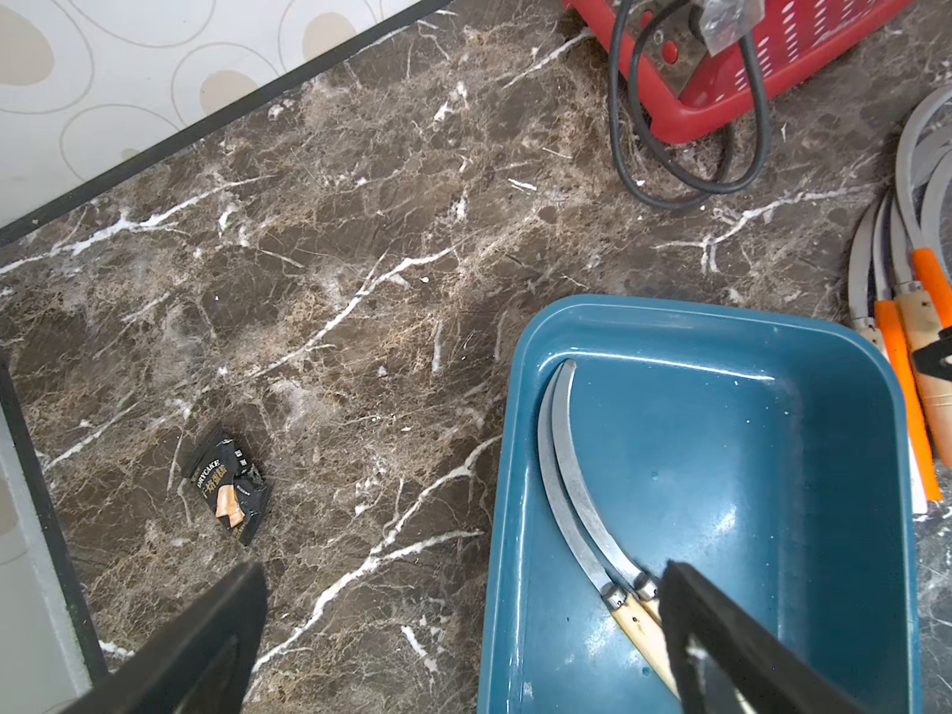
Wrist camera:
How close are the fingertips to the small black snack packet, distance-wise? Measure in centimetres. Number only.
28.5

